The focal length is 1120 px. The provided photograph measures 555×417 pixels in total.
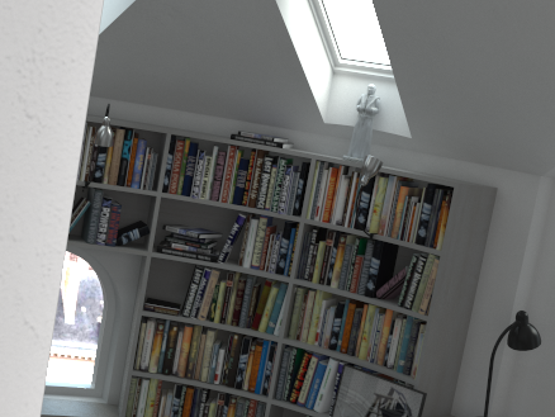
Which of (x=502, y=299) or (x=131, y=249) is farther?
(x=131, y=249)

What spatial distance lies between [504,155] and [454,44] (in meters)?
0.95

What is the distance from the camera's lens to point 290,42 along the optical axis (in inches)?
252

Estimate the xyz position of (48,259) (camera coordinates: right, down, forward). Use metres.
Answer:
(-0.30, 0.07, 1.48)

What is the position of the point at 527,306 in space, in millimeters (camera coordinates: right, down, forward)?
(1416, 558, 6513)

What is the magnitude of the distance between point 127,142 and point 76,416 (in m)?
1.76

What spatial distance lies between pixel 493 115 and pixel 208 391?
256cm

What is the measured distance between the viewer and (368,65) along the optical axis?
6874 millimetres

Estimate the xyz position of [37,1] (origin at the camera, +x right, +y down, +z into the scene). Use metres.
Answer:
(-0.30, -0.26, 1.40)

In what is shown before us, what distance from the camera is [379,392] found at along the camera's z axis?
6586mm

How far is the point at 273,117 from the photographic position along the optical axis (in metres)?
7.15

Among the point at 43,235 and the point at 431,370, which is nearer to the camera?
the point at 43,235

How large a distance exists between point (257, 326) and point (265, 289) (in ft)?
0.79

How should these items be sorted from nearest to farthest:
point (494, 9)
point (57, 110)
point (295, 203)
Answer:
point (57, 110), point (494, 9), point (295, 203)

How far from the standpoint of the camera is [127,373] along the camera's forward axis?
279 inches

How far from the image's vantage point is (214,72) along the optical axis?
6811 mm

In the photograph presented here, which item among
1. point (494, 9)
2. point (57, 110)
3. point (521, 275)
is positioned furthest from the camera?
point (521, 275)

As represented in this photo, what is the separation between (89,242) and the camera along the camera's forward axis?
686 centimetres

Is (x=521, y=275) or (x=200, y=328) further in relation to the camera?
(x=200, y=328)

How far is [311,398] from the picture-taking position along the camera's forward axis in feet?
22.7

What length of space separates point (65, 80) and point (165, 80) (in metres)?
5.53

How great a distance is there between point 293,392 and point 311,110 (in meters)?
1.74

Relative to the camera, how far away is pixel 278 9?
20.3 feet
